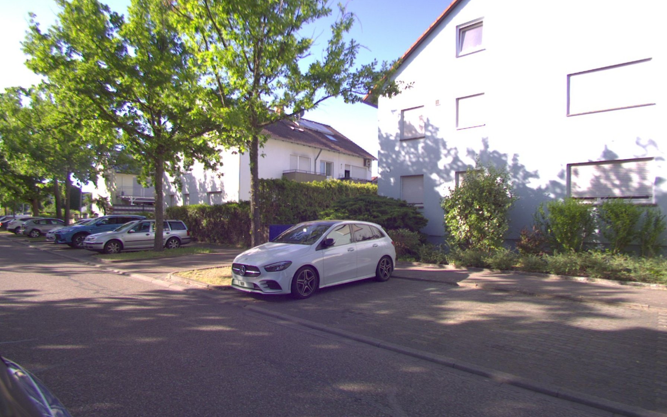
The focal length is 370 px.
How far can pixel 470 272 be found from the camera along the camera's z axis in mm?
10244

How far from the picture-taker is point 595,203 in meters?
10.6

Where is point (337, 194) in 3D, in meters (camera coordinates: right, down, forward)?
(0.27, -0.78, 21.16)

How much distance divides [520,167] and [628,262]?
474cm

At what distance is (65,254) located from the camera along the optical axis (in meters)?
17.1

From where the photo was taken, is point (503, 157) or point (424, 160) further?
point (424, 160)

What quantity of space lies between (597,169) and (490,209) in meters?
3.44

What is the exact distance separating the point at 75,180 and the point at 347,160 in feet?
71.2

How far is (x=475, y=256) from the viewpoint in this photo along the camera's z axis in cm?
1052

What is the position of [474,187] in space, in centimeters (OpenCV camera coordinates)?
(441, -65, 1163)

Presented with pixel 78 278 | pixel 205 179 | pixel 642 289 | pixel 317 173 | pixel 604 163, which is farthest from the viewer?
pixel 317 173

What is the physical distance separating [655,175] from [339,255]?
9.20m

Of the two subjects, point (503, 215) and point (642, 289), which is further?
point (503, 215)

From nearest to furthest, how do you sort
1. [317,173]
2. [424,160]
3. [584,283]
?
[584,283], [424,160], [317,173]

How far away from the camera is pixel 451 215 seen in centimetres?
1193

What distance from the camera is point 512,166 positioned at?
12651 mm

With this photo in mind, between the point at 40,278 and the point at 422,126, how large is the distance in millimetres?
13371

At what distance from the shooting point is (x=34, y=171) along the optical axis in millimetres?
25092

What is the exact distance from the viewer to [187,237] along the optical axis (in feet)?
59.1

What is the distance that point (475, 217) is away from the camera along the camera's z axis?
11.3 meters

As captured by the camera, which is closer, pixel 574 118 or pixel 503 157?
pixel 574 118

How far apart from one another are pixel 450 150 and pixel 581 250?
5466 mm

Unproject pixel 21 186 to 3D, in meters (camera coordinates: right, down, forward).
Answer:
(-30.56, -2.11, 36.43)
